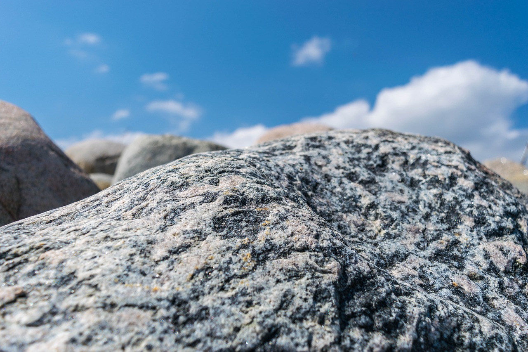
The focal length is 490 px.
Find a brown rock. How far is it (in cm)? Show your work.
Location: (291, 131)
Edge pixels: (256, 140), (333, 128)
Size in pixels = sqrt((333 - 256)**2 + (140 - 128)**2) = 78 px
Physical size ~ 39.6 cm
Depth = focal length * physical size / size in pixels = 490 * 39.6 / 78 = 248.8 cm
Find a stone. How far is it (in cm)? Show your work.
Location: (157, 152)
Edge pixels: (117, 164), (225, 147)
Size in pixels = sqrt((225 - 117)**2 + (164 - 147)**2) = 109 px
Physical size ~ 50.9 cm
Depth = focal length * physical size / size in pixels = 490 * 50.9 / 109 = 228.8 cm
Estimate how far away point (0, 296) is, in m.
0.814
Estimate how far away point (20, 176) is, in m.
1.379
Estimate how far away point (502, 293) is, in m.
0.918
